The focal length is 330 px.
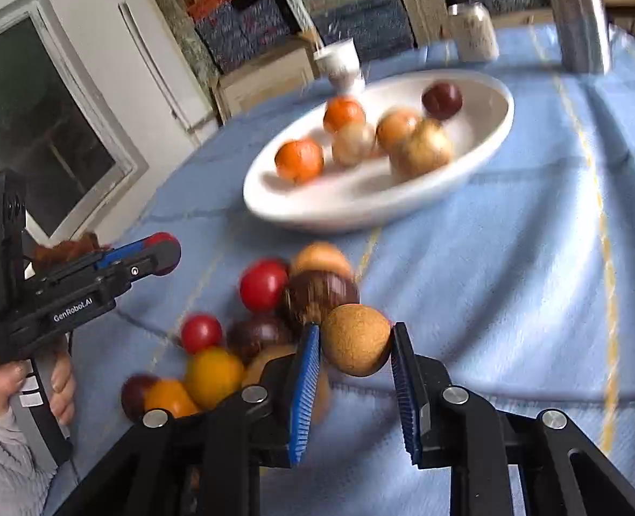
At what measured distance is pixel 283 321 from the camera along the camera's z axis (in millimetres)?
176

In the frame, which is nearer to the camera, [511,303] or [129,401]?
[511,303]

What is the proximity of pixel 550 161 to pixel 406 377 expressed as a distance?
0.202 metres

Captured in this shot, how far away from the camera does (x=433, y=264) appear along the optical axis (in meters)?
0.183

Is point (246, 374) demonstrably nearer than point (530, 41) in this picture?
Yes

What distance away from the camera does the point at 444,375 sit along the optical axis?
0.085 meters

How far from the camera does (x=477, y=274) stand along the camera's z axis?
0.163 meters

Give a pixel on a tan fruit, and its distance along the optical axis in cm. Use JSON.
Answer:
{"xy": [356, 340], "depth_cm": 11.3}

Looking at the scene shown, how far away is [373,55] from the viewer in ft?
3.937

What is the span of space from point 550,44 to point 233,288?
553mm

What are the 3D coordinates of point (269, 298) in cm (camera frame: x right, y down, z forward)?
(-2.6, 2.2, 18.2)

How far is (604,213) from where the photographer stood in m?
0.137

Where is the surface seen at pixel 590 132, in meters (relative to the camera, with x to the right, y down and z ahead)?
(0.216, -0.101, 0.184)

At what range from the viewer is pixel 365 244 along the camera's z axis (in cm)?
22.4

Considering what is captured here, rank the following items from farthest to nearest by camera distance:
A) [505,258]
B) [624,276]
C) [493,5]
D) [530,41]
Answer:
[493,5] > [530,41] > [505,258] > [624,276]

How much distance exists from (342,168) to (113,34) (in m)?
1.582

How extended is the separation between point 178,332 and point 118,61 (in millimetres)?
1533

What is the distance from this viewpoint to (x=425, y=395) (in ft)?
0.247
